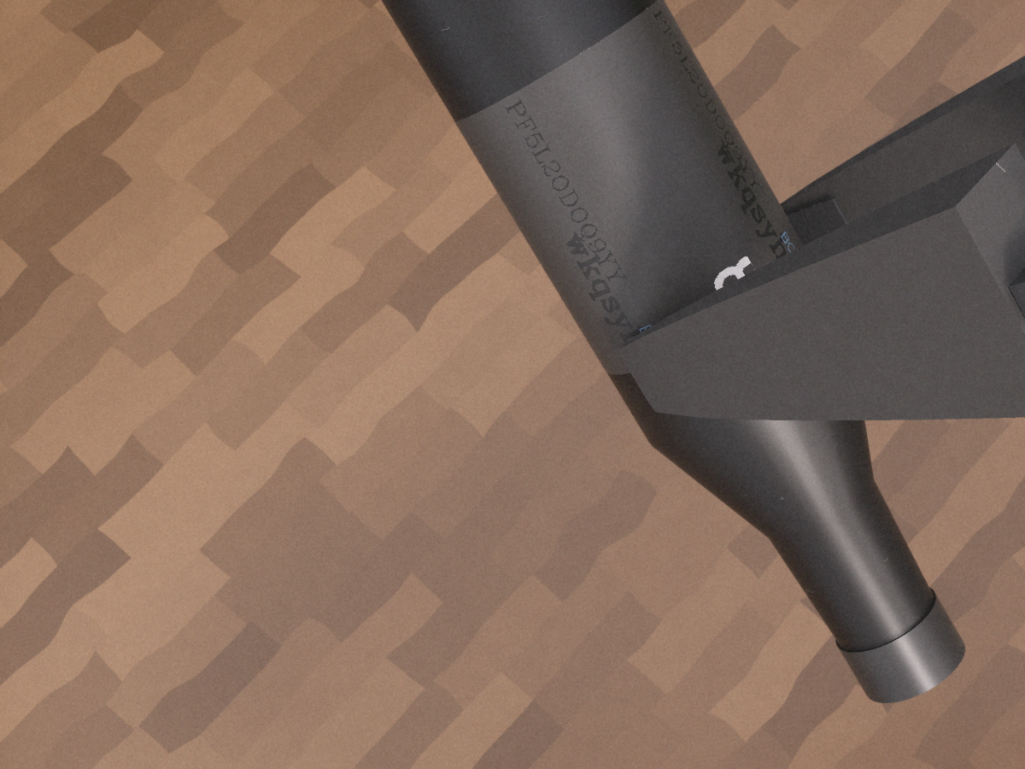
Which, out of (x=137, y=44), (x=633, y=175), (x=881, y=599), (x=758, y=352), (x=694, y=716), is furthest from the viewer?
(x=137, y=44)

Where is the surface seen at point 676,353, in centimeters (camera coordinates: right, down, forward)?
(3.8, -0.7, 41.3)

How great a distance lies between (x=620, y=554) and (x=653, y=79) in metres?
1.19

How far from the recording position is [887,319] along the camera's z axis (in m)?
0.35

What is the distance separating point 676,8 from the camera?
5.844ft

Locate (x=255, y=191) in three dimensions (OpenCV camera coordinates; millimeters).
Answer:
(-248, -186, 1707)

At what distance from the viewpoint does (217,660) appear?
1.55m

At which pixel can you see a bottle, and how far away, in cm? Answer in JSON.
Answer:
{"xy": [656, 242], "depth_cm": 42.3}

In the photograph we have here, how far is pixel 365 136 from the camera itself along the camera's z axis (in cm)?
172.9

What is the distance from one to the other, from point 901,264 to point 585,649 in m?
1.24

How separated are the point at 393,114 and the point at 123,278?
12.09 inches

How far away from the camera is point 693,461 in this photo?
1.472ft

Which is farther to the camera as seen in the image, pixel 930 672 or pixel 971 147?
pixel 930 672

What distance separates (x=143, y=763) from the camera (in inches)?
59.90

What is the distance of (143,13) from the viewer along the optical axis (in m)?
1.77

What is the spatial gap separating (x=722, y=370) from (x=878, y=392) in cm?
4.5

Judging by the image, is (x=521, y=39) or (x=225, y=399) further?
(x=225, y=399)

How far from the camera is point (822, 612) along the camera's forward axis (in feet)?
1.54
